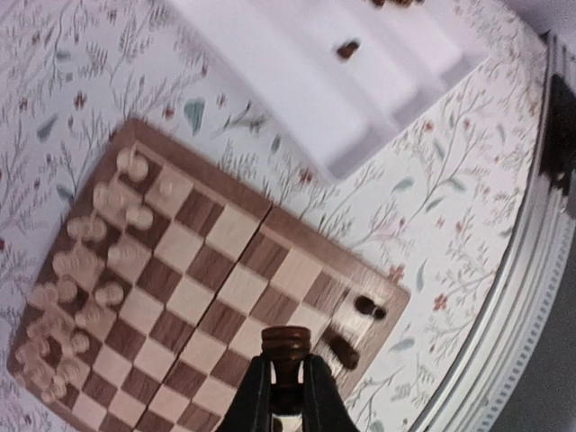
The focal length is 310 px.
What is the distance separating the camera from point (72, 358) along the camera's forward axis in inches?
7.94

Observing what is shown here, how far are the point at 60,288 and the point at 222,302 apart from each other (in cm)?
13.6

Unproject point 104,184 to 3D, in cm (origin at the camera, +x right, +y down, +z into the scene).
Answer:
(-14.6, -2.3, 21.8)

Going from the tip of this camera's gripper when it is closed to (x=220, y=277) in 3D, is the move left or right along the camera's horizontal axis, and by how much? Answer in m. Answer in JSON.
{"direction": "left", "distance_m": 0.050}

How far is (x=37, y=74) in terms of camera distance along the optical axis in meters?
0.237

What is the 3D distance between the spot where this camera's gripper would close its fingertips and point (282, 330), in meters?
0.016

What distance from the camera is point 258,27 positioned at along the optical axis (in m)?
0.269

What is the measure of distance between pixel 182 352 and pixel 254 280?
83mm

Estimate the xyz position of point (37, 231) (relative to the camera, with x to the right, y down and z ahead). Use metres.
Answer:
(-0.239, 0.019, 0.229)

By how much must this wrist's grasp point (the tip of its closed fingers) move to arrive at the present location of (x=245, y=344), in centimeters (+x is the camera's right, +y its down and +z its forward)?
(-3.2, 5.1, 13.0)

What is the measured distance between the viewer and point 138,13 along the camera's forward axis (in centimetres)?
25.7

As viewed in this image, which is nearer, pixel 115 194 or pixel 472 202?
pixel 115 194

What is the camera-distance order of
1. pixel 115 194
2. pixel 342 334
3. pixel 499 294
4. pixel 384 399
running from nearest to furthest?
pixel 115 194, pixel 342 334, pixel 384 399, pixel 499 294

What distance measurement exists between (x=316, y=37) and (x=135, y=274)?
27.6 centimetres

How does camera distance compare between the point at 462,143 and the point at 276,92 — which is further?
the point at 462,143

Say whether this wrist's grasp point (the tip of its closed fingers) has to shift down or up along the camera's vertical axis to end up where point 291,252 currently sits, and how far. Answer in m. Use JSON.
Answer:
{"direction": "up", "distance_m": 0.021}

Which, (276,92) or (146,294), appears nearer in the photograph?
(146,294)

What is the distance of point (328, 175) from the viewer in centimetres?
25.9

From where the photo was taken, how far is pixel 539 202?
302mm

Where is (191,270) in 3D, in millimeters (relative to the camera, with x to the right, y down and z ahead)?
(-71, 44, 222)

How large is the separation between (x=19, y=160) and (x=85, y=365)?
21.3 cm

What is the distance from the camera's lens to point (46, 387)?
19.3 cm

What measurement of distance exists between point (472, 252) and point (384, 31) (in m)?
0.256

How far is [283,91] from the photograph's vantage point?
0.876 ft

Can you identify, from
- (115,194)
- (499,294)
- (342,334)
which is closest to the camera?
(115,194)

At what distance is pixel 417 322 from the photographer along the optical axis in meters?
0.269

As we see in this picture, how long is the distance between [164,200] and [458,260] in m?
0.283
